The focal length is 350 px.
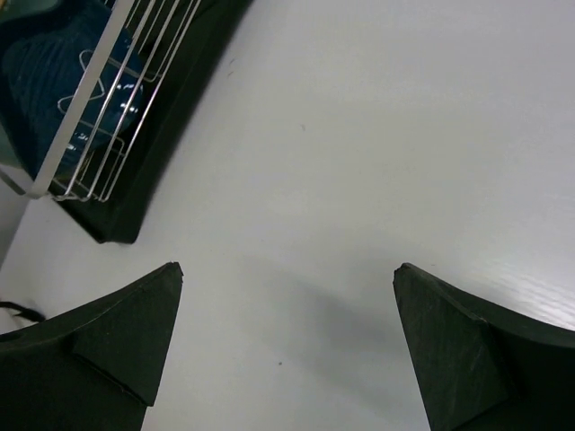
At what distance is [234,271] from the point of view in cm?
38.1

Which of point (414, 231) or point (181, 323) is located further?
point (181, 323)

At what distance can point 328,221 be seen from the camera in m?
0.341

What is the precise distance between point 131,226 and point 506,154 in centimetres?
42.3

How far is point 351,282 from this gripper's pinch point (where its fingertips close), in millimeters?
180

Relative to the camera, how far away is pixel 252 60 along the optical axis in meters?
0.437

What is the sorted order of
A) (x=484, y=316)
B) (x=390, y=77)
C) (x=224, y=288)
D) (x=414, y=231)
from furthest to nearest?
(x=224, y=288), (x=390, y=77), (x=414, y=231), (x=484, y=316)

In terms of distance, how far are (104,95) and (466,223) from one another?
40.2cm

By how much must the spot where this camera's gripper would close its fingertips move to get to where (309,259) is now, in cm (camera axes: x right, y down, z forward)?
(1.8, 1.7, 19.3)

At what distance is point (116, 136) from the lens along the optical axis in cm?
42.1

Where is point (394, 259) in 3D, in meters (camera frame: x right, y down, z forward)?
(0.087, 0.034, 0.304)

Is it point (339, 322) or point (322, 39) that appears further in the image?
point (322, 39)

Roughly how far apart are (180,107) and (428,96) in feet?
0.954

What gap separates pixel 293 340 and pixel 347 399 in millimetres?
69

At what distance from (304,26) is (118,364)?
1.369 feet

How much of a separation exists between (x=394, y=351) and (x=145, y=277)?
229mm

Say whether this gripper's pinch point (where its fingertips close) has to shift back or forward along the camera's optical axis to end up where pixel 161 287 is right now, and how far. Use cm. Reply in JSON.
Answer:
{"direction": "back", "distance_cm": 2.4}

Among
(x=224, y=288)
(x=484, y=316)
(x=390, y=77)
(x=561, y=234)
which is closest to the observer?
(x=484, y=316)

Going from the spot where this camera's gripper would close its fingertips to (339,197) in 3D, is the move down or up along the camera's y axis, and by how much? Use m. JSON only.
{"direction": "up", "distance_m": 0.043}

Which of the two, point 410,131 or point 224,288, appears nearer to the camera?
point 410,131

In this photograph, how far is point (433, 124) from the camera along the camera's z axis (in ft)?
1.025

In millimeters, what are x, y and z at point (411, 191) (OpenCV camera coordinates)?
(102, -25, 309)

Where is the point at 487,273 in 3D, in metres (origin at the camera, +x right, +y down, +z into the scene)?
(0.148, 0.041, 0.268)

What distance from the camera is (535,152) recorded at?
27.0 cm

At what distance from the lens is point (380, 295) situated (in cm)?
30.3

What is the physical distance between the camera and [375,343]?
0.971ft

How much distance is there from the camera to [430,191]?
30.1 centimetres
